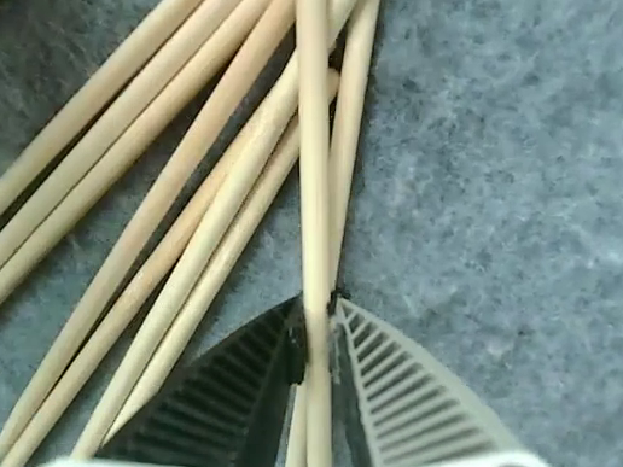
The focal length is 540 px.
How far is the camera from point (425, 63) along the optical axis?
0.11 metres

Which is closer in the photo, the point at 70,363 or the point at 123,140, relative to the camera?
the point at 123,140

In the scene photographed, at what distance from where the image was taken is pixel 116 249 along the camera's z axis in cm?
13.2

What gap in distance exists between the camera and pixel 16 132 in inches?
5.24

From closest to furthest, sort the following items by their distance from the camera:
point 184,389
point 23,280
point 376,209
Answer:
1. point 184,389
2. point 376,209
3. point 23,280

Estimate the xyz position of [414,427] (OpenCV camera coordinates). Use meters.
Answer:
(0.017, 0.032, 0.088)

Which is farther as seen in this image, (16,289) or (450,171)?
(16,289)

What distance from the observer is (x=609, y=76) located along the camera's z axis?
105 mm

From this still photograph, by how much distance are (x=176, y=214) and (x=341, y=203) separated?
0.133 ft

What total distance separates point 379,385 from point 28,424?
103mm

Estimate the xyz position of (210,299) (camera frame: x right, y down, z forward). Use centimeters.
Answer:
(-2.4, 1.6, 13.0)

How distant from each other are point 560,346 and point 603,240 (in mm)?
25

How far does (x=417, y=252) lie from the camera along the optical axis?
0.12 m

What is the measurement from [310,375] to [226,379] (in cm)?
2.7

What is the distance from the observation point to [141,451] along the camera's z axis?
8.6 cm

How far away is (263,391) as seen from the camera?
3.92 inches

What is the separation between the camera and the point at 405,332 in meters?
0.12

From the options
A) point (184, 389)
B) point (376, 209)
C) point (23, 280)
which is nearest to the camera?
point (184, 389)

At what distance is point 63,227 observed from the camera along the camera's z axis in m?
0.13

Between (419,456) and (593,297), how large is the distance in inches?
2.27

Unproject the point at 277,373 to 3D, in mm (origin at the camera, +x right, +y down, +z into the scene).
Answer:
(-7, 28, 108)

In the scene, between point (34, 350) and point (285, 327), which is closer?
point (285, 327)
